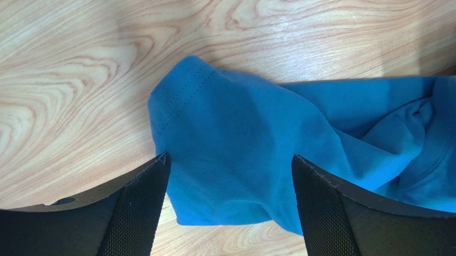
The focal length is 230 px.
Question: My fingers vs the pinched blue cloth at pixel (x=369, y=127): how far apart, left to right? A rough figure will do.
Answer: right 12cm

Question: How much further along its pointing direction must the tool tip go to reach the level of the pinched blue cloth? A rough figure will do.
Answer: 5cm

